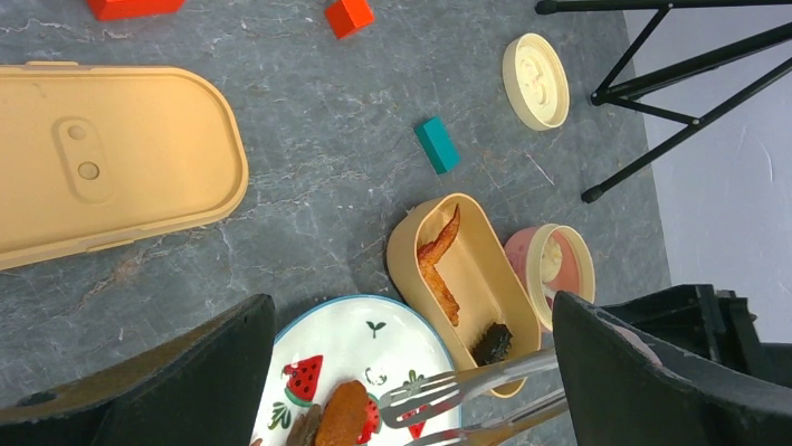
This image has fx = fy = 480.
Along the gripper's pointing direction, how far is the fingertip plane from the tan lid at (92,155)? No need to be exact. -> 5 inches more.
Give me the fingertip distance to the plate at (362,338). No need to be exact. -> Something like 9 inches.
Tell me if the tan lid at (92,155) is further right than the fingers. -> No
